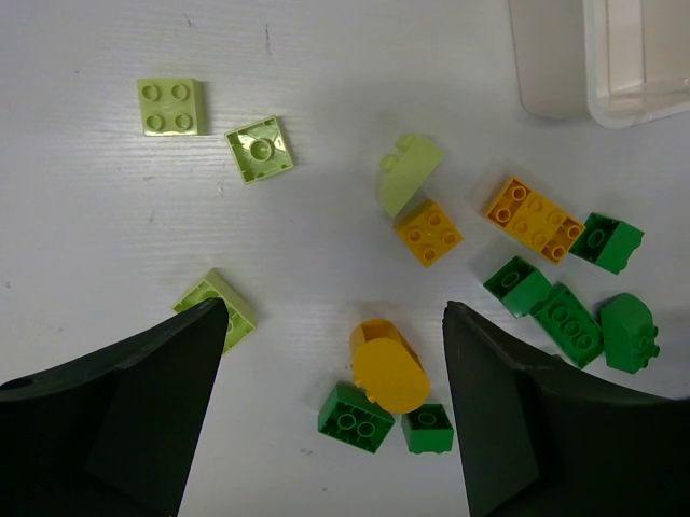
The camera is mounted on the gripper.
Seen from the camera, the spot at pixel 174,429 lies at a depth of 10.8 centimetres.
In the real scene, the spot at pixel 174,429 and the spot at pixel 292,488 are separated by 27.5 centimetres, point to point.
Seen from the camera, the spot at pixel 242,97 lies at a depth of 25.8 centimetres.
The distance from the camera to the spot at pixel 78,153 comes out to 26.1 centimetres.
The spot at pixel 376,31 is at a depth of 25.2 centimetres.
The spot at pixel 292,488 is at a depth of 34.4 centimetres.
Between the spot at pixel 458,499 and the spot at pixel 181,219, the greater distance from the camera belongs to the spot at pixel 458,499.
